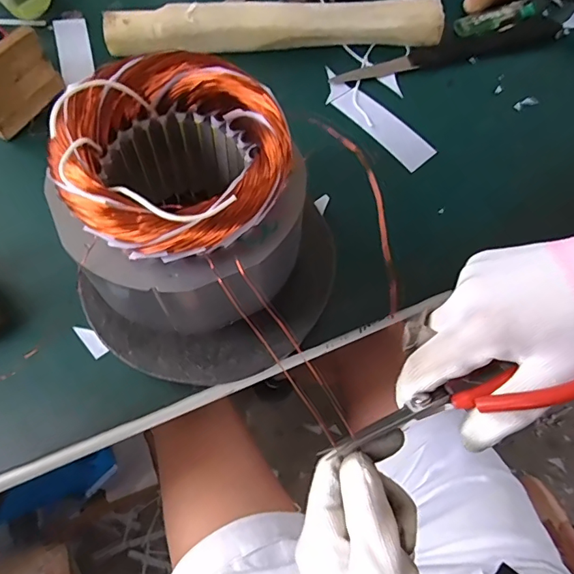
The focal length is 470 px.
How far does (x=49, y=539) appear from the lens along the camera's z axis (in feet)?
3.052

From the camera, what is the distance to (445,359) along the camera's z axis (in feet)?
0.813

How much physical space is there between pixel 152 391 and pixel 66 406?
6.5 cm

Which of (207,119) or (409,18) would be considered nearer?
(207,119)

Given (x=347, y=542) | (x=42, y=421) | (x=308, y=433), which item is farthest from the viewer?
(x=308, y=433)

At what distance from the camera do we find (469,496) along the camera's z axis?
46.5cm

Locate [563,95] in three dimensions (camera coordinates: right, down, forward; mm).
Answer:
(265, -183, 458)

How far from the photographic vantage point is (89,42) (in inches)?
19.75

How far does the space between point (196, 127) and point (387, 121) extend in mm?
214

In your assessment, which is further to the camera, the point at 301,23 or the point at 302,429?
the point at 302,429

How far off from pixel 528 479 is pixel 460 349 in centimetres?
39.8

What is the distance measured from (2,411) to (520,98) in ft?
1.727

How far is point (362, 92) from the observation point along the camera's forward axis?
1.539 feet

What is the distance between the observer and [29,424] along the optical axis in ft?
1.120

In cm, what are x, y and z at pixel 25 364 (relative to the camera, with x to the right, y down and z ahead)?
(-19.8, 5.9, 35.7)

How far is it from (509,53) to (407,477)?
45.7 centimetres

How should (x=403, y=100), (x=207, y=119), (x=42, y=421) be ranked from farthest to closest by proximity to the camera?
(x=403, y=100), (x=42, y=421), (x=207, y=119)

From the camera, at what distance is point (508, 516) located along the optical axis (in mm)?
452

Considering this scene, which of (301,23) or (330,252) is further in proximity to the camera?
(301,23)

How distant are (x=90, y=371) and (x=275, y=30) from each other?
365 millimetres

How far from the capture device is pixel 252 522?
0.448 metres

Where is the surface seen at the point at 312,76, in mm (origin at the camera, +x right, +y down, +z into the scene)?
(25, -210, 479)

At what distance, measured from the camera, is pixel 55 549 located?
2.286 ft
